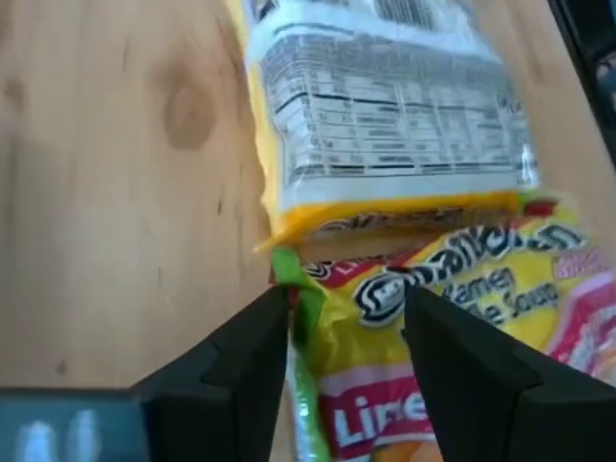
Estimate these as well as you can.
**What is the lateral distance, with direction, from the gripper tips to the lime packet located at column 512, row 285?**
0.052 meters right

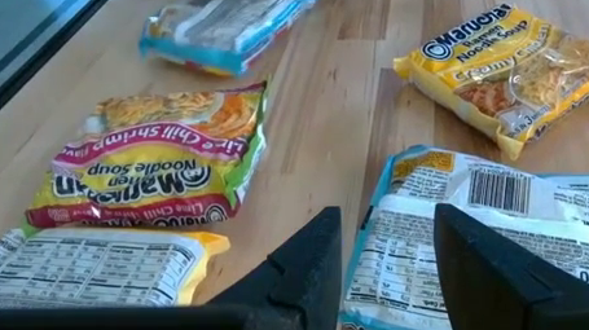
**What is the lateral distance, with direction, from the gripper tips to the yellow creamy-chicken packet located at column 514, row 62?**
0.101 meters right

